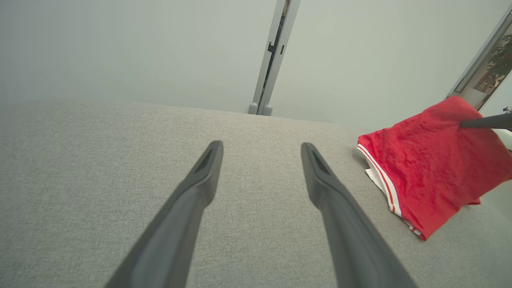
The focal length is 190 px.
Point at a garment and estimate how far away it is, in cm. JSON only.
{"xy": [424, 175], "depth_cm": 34.4}
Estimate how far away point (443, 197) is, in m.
0.32
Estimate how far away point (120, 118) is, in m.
0.36
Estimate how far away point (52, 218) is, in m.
0.19
